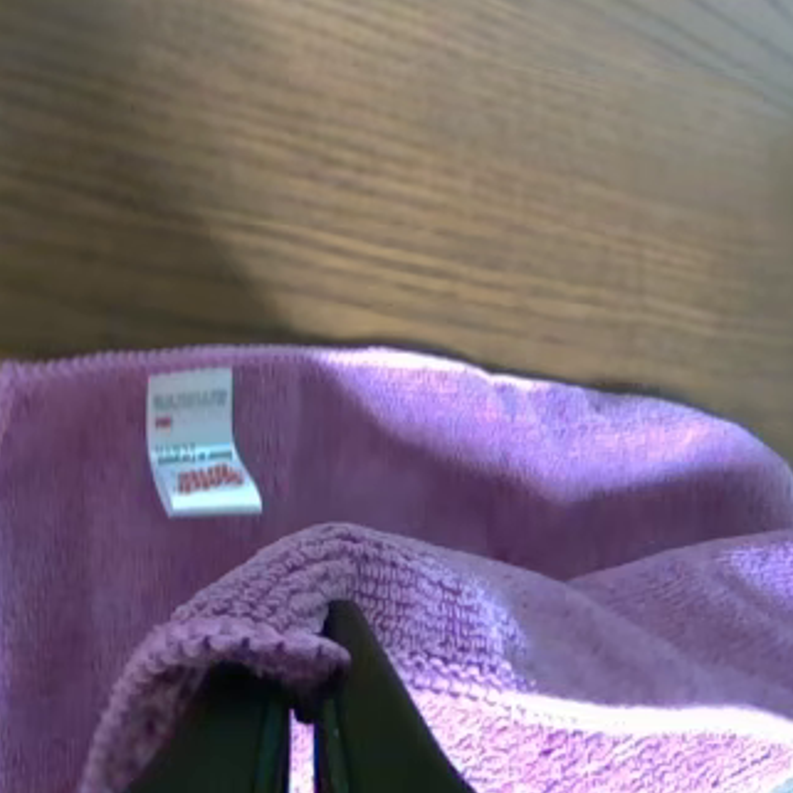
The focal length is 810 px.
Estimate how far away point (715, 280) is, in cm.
31.7
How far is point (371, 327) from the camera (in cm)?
22.2
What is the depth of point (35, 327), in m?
0.174
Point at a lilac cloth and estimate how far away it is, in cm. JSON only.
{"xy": [517, 468], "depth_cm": 23.3}
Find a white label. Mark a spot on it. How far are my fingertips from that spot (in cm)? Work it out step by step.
Where the fingertips would meet: pixel (287, 639), depth ≈ 9.5 cm
White label: pixel (198, 468), depth ≈ 18.5 cm
Forward = object depth - fingertip depth = 18.5 - 9.5 = 9.0 cm
Right of the fingertips ≈ -2.1 cm
Down from the fingertips ≈ -0.8 cm
Distance = √(forward² + right² + down²) = √(9.0² + (-2.1)² + (-0.8)²) = 9.3 cm
